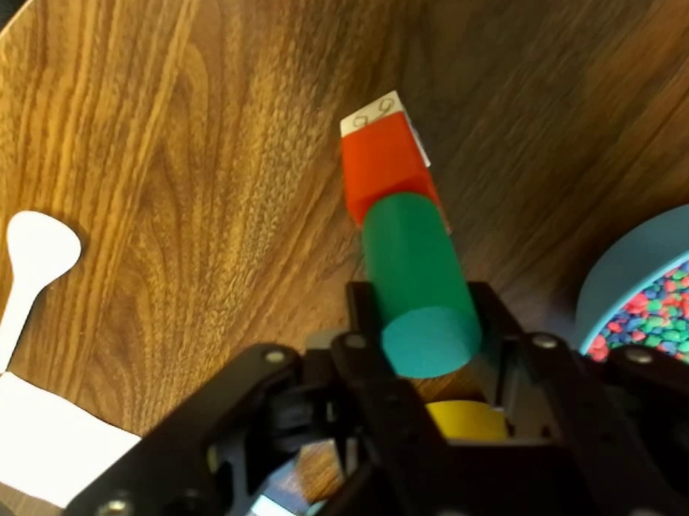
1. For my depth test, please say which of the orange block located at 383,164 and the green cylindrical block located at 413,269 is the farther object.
the orange block
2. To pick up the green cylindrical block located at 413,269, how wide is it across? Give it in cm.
around 2.5 cm
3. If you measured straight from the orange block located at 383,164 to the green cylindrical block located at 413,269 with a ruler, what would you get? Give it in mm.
around 62 mm
